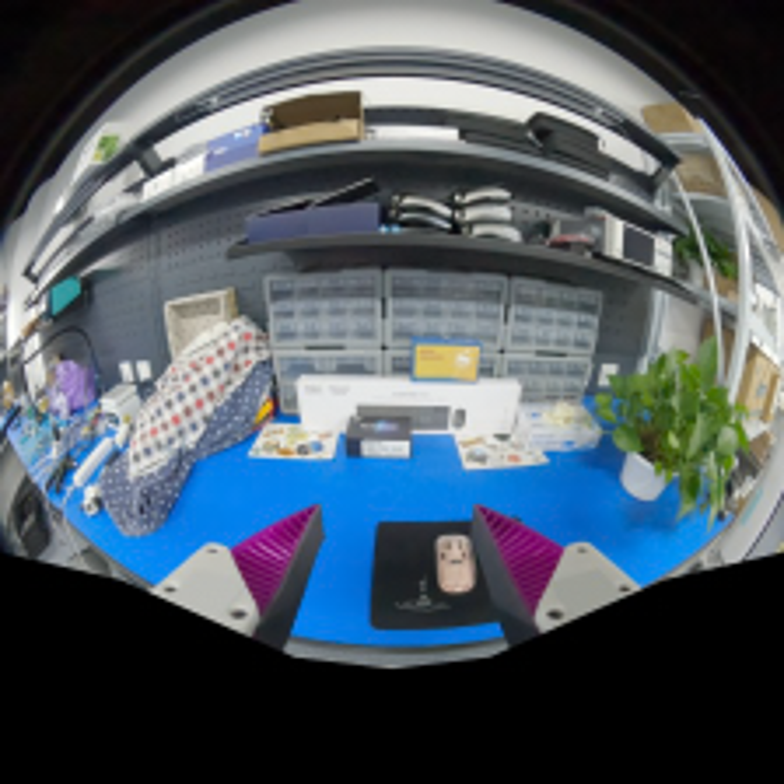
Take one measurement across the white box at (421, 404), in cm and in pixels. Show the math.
True span ≈ 53.7 cm
Endpoints: (298, 402), (515, 407)
Apparent span = √((515 − 298)² + (407 − 402)²) = 217 px
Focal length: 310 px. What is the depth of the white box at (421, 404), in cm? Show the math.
Distance from the camera = focal length × true span / apparent span = 310 × 53.7 / 217 = 76.7 cm
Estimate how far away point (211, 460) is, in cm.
63.7
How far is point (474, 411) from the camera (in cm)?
72.7
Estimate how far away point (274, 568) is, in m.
0.094
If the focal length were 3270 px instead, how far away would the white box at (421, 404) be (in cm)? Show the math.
Distance from the camera = focal length × true span / apparent span = 3270 × 53.7 / 217 = 809.2 cm
